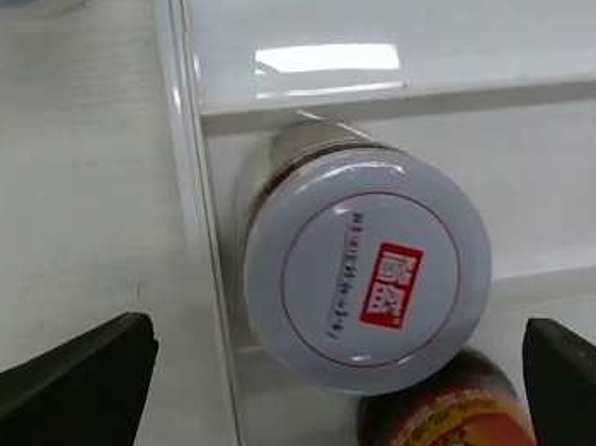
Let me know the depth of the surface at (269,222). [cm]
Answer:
15.7 cm
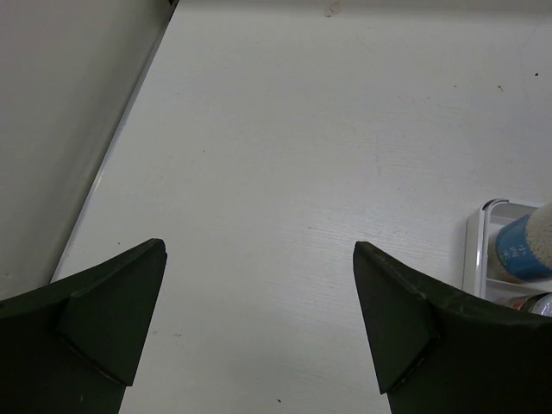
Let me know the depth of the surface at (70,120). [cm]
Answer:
48.1 cm
